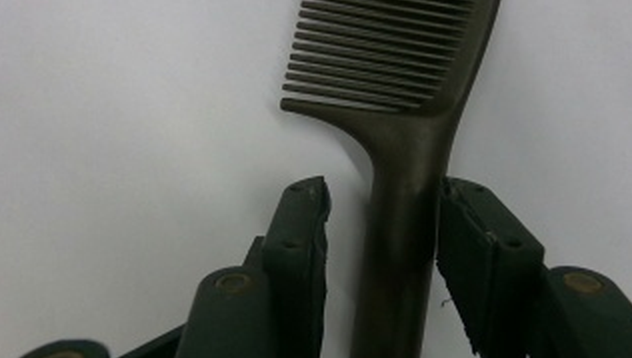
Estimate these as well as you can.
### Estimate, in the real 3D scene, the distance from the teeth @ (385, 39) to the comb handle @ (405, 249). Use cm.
4.6 centimetres

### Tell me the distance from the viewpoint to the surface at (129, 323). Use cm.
11.9 centimetres

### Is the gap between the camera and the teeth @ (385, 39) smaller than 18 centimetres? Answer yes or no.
Yes

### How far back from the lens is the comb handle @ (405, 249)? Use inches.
3.6 inches

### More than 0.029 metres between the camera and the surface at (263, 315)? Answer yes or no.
Yes

